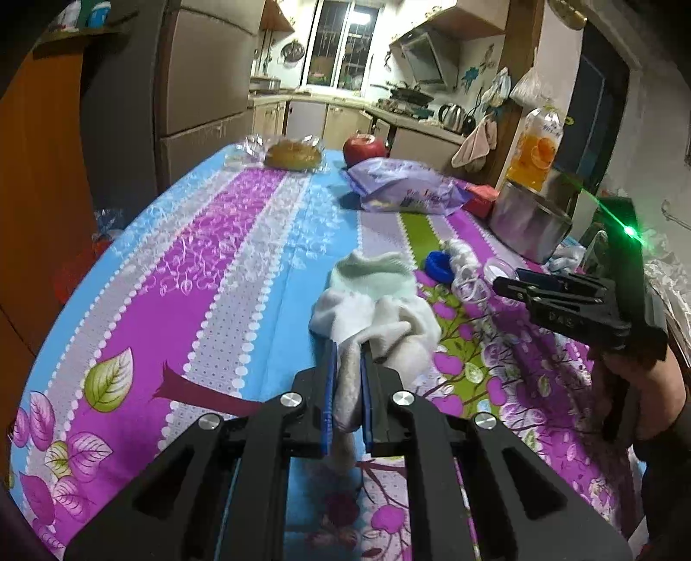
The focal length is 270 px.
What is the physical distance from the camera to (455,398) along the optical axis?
158 mm

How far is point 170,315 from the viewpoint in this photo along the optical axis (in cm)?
16.2

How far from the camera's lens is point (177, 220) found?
25.1cm

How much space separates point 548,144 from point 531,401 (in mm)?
506

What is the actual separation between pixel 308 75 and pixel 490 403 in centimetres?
359.4

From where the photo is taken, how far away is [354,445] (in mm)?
123

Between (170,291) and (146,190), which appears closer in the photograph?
(170,291)

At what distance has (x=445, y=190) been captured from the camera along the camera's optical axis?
0.353 m

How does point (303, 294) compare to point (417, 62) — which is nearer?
point (303, 294)

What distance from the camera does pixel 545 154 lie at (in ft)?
1.256

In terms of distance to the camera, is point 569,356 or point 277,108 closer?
point 569,356

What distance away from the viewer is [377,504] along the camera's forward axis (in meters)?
0.102

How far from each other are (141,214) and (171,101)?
1.355 feet

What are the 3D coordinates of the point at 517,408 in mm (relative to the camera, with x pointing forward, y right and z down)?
(156, 130, 94)

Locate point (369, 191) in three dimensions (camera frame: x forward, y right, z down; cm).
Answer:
(31.8, 2.7, -11.7)

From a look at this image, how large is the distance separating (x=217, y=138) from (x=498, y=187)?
4.603 ft

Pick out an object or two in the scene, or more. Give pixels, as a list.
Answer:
- white knitted glove [376,302]

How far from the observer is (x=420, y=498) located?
0.138 ft
